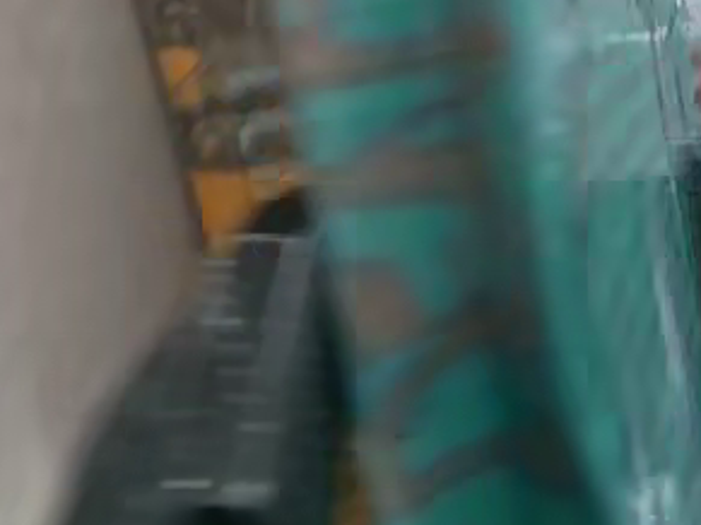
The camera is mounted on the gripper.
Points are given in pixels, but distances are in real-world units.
**Question:** Next, the distance between the spot at pixel (405,162) and the spot at pixel (466,263).
**Answer:** 0.4 in

**Question:** how far between the spot at pixel (162,403) and the spot at pixel (403,446)
**Answer:** 0.8 in

**Question:** depth of the spot at pixel (162,403)
A. 2.8 in
B. 1.3 in
C. 5.9 in
**Answer:** A

**Question:** Please give distance of the spot at pixel (379,307) from the spot at pixel (350,205).
**Answer:** 0.3 in

